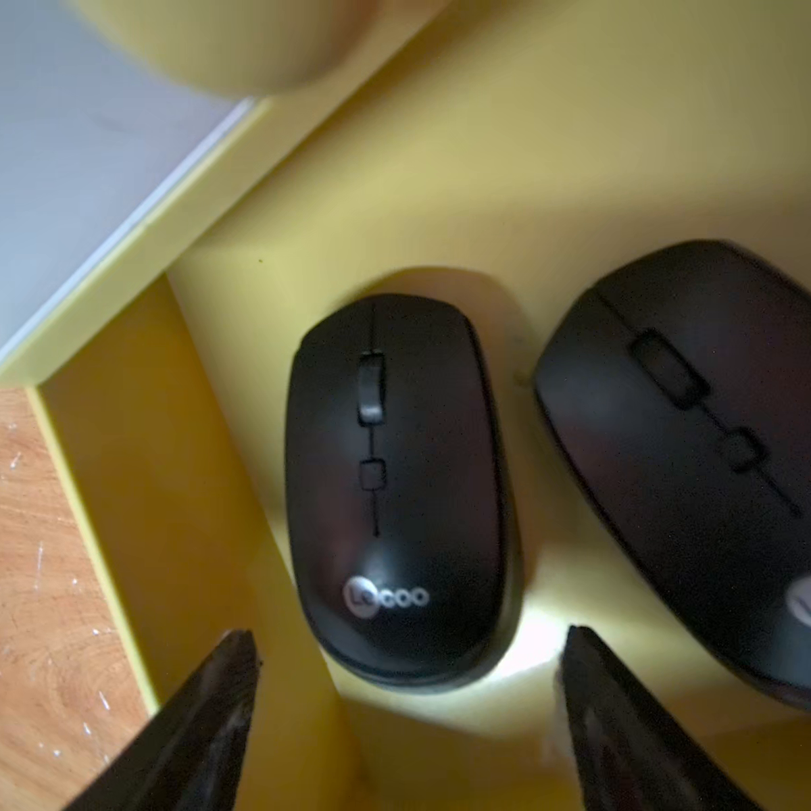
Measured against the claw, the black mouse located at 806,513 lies right.
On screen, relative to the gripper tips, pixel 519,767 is lower.
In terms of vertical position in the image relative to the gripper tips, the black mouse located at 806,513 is further up.
